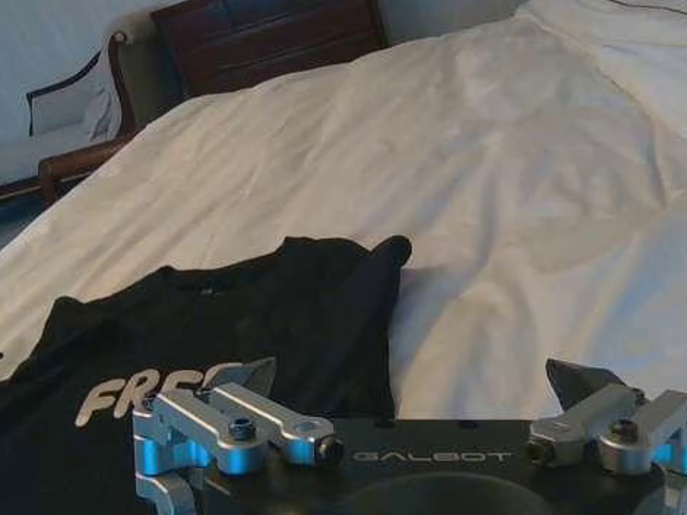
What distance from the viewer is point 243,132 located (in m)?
1.196

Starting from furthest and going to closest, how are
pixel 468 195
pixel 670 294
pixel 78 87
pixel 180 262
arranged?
pixel 78 87 → pixel 180 262 → pixel 468 195 → pixel 670 294

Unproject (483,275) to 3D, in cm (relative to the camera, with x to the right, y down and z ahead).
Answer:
(13.6, 1.8, 54.9)

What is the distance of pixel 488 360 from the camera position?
0.450 meters

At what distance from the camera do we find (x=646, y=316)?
0.415 m

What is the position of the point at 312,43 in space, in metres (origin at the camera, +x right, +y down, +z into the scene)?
(-0.164, -1.142, 3.033)

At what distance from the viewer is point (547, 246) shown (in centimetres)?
54.2

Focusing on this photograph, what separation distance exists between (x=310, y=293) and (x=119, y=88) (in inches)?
109.73

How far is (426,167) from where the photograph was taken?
2.537 feet

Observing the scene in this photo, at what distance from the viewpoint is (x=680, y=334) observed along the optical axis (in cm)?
39.4

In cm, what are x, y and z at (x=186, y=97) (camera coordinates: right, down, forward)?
(-97.4, -100.0, 361.5)

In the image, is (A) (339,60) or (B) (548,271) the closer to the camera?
(B) (548,271)

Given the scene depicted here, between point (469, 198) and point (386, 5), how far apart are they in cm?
302.3

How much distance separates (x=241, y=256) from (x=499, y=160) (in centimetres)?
34.9

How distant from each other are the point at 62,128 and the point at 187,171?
2970mm

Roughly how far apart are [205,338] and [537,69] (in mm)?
720

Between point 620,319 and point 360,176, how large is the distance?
46.8cm

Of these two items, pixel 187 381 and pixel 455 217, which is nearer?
pixel 187 381

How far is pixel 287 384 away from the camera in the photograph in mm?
484

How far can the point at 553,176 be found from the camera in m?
0.654

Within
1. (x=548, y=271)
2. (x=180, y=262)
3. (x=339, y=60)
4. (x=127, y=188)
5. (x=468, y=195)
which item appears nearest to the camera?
(x=548, y=271)

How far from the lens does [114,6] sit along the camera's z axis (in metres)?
3.469

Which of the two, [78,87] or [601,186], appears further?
[78,87]
